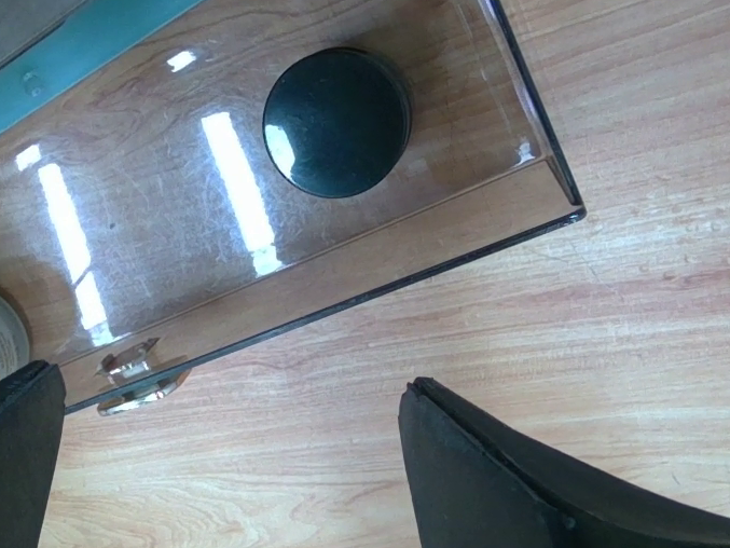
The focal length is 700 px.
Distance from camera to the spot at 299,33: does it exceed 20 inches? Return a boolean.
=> False
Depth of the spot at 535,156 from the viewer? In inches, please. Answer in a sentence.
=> The depth of the spot at 535,156 is 10.0 inches.
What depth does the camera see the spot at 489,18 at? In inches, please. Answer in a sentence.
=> The photo places the spot at 489,18 at a depth of 9.5 inches.
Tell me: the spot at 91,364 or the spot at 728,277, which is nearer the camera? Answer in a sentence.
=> Comparing the spot at 91,364 and the spot at 728,277, the smaller distance from the camera belongs to the spot at 728,277.
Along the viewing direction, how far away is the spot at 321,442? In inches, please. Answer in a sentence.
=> From the lens, the spot at 321,442 is about 11.8 inches away.
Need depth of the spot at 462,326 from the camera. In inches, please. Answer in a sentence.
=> The range from the camera to the spot at 462,326 is 10.8 inches.
